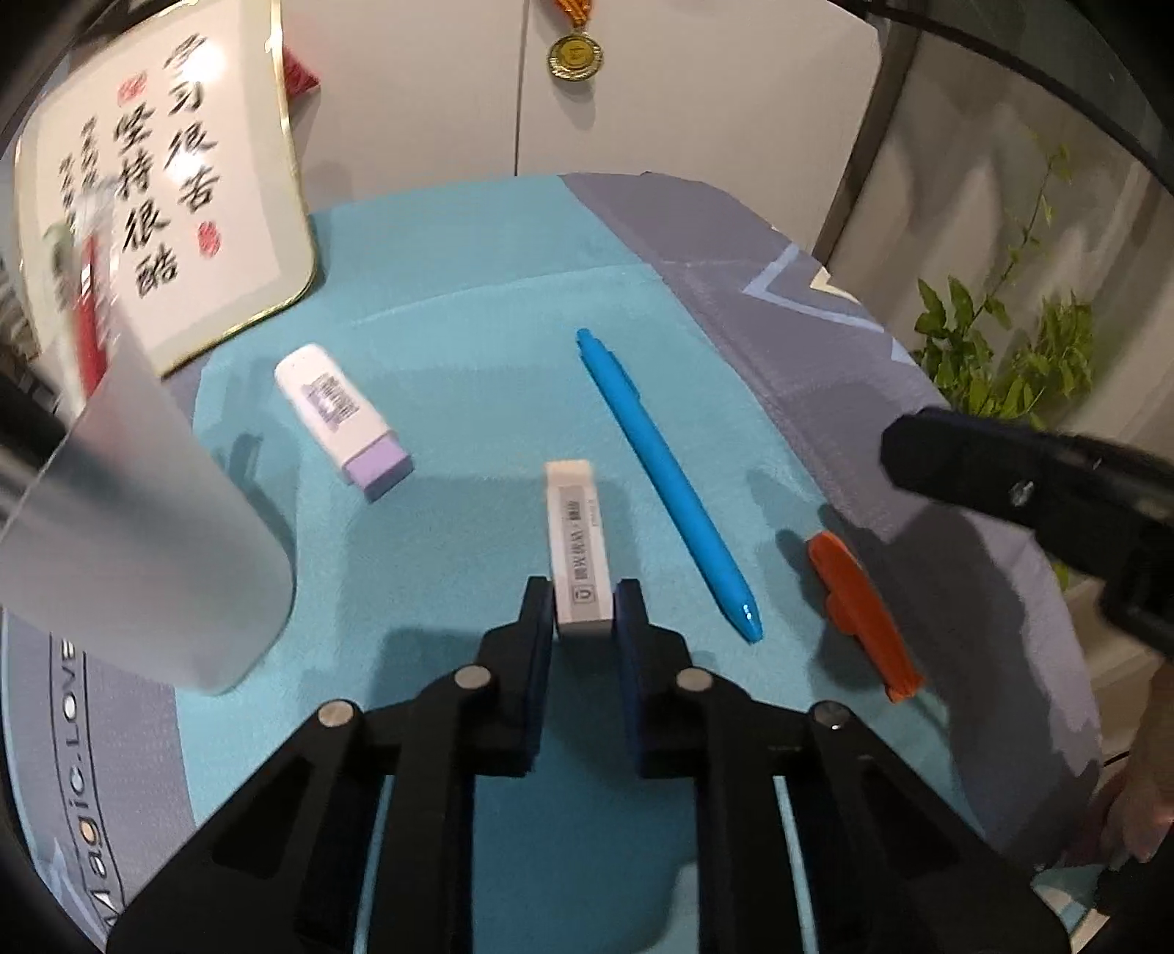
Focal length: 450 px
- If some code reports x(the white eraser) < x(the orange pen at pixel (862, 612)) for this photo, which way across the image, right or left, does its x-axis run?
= right
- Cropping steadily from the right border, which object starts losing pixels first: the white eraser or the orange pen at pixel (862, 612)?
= the orange pen
